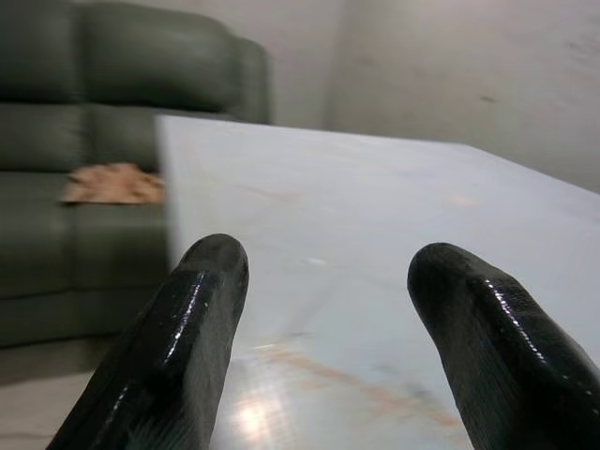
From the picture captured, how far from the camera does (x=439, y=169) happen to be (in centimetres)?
80.0

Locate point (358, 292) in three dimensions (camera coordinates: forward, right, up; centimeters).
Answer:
(29.9, 4.3, -5.4)

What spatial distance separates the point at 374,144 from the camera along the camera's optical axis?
839 millimetres

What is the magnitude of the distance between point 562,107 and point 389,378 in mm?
930

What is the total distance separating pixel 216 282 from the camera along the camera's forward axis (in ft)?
0.243

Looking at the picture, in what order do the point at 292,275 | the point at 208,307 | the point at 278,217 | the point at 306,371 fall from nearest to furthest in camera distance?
the point at 208,307
the point at 306,371
the point at 292,275
the point at 278,217

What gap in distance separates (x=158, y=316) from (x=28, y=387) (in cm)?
111.3

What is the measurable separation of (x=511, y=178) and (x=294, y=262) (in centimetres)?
61.3

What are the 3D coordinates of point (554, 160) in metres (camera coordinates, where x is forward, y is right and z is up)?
(0.901, 0.594, 0.148)

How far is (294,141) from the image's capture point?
84.4cm

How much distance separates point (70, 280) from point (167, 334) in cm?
99.8

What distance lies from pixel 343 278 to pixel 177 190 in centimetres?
21.5

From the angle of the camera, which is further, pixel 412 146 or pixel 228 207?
pixel 412 146

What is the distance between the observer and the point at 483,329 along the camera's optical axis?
6.9 cm

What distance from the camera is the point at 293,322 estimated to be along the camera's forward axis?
0.255m

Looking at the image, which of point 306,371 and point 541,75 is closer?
point 306,371

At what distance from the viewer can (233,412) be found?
7.39 inches

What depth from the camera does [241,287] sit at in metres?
0.098

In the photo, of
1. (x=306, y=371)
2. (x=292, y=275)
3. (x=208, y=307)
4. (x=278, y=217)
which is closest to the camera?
(x=208, y=307)

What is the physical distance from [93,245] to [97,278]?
93 millimetres

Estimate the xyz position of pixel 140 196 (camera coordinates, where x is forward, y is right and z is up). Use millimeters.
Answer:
(1016, -434, 72)

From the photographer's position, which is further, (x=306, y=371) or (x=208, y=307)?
(x=306, y=371)

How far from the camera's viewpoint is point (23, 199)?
3.037 feet
